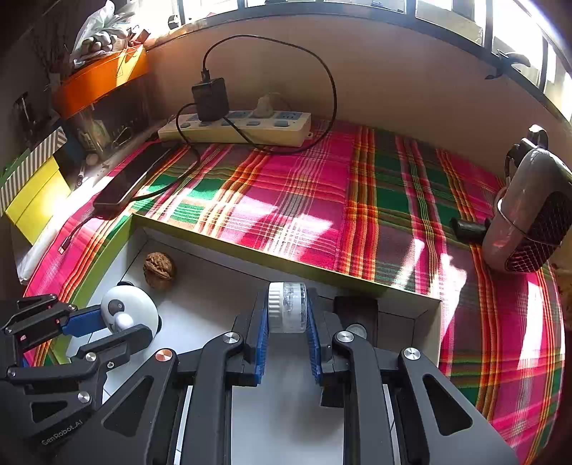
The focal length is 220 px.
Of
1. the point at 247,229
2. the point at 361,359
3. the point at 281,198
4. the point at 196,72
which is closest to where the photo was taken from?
the point at 361,359

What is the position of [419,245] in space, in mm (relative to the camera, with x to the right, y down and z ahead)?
(120, 5, 171)

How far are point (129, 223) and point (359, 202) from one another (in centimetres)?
21.6

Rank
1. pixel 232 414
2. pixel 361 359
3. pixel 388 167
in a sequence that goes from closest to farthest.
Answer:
pixel 361 359
pixel 232 414
pixel 388 167

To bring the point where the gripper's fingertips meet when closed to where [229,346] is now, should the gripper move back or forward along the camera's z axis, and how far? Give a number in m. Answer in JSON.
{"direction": "back", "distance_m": 0.056}

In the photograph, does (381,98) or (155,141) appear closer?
(381,98)

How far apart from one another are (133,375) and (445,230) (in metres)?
0.260

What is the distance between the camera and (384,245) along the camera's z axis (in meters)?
0.173

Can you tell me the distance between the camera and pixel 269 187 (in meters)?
0.224

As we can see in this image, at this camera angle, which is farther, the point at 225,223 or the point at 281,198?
the point at 281,198

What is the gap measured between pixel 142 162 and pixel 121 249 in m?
0.182

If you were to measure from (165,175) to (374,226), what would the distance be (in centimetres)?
26.1

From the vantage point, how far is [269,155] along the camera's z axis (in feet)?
0.861

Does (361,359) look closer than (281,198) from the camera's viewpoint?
Yes

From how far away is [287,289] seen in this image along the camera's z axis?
4.28 inches

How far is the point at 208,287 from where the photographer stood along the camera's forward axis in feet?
0.501

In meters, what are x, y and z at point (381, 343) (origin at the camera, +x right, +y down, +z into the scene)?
(0.062, 0.068, 0.122)

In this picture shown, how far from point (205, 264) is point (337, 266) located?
0.102 m

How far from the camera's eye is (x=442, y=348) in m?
0.116

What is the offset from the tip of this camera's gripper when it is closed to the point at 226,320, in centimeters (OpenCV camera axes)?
(-4.1, 1.8, 0.8)

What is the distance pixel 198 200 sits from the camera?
213 mm

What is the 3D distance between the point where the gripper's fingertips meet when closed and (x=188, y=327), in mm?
73

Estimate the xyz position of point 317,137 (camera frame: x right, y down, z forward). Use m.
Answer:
(0.046, -0.147, 0.291)

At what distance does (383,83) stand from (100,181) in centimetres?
49.9

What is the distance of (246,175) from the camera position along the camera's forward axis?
0.781 feet

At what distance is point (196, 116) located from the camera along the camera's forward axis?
0.324 meters

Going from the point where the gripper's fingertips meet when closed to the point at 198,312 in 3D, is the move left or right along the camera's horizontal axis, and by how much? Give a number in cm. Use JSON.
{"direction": "left", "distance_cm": 6.2}
